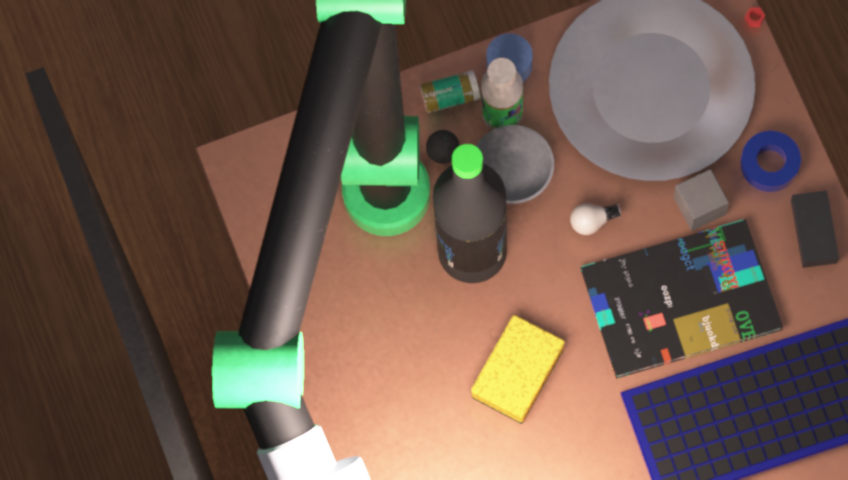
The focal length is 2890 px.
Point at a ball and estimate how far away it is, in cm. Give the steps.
Position in the image: (442, 146)
Opposite edges: (434, 161), (448, 131)
Span in the image = √((448 − 434)² + (161 − 131)²) = 33 px
Physical span ≈ 3.6 cm
Depth = focal length × physical span ÷ span in the image = 2890 × 3.6 ÷ 33 = 315.3 cm
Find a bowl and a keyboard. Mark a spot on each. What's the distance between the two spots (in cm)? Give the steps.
Bowl: at (518, 160), depth ≈ 318.5 cm
Keyboard: at (746, 409), depth ≈ 307.7 cm
Difference in the image plane ≈ 35.9 cm
Depth difference = 318.5 − 307.7 = 10.8 cm
Straight-line distance = √(difference in the image plane² + depth difference²) = √(35.9² + 10.8²) = 37.5 cm
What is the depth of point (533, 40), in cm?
323.3
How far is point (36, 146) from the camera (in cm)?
389.7
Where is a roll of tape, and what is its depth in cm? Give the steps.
Position in the image: (778, 146)
Opposite edges: (770, 131), (770, 191)
Span in the image = 191 − 131 = 60 px
Physical span ≈ 6.8 cm
Depth = focal length × physical span ÷ span in the image = 2890 × 6.8 ÷ 60 = 327.5 cm
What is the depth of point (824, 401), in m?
3.08
